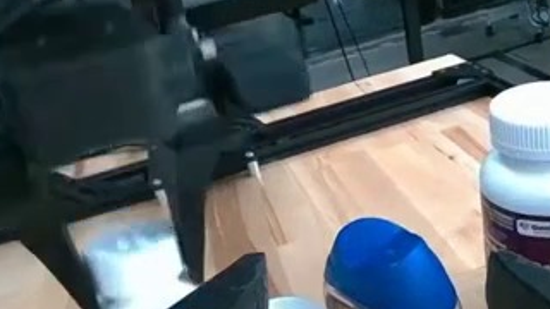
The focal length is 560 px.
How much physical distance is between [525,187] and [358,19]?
3.42 metres

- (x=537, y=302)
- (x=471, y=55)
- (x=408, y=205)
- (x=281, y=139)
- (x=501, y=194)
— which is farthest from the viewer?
(x=471, y=55)

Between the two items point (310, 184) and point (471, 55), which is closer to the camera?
point (310, 184)

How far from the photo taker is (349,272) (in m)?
0.24

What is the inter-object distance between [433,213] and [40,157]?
360mm

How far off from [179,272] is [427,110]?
0.48 m

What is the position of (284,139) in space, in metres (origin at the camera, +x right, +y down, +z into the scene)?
(0.013, -0.017, 0.663)

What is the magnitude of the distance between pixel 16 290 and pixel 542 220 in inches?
18.55

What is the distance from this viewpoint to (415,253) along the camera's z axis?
22.8 centimetres

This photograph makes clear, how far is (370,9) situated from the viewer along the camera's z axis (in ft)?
11.49

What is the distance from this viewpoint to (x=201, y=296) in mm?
84

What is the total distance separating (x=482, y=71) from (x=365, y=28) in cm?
292.4

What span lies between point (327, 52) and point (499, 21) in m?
1.11

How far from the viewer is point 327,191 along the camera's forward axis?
557 millimetres

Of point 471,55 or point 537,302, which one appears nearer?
point 537,302

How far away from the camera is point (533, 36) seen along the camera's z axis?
3039 mm

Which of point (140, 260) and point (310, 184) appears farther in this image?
point (310, 184)

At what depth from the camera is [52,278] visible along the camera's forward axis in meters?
0.53

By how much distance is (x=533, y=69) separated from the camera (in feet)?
9.09

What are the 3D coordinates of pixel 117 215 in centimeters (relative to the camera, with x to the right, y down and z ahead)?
(-16.7, 6.6, 61.6)

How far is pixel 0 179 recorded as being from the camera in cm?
20.4

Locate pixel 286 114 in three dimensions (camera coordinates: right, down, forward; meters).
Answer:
(0.017, -0.053, 0.742)

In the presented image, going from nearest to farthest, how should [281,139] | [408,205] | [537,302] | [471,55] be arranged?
[537,302] → [408,205] → [281,139] → [471,55]
